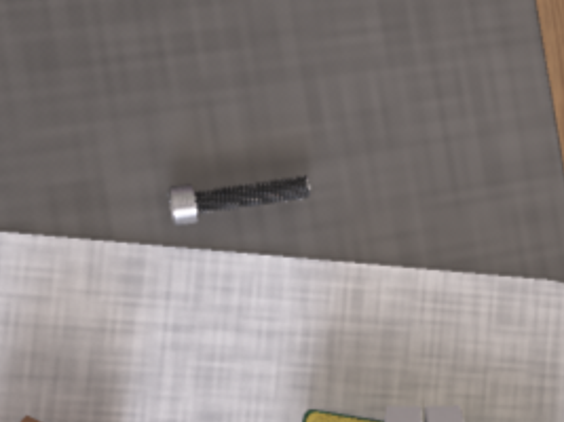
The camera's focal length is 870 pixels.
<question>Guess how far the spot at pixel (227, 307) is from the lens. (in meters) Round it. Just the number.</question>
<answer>0.28</answer>
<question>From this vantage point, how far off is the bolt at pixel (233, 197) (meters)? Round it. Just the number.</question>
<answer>0.27</answer>
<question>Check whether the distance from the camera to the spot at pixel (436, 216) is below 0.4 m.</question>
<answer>yep</answer>
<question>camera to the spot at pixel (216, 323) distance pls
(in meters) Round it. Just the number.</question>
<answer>0.28</answer>
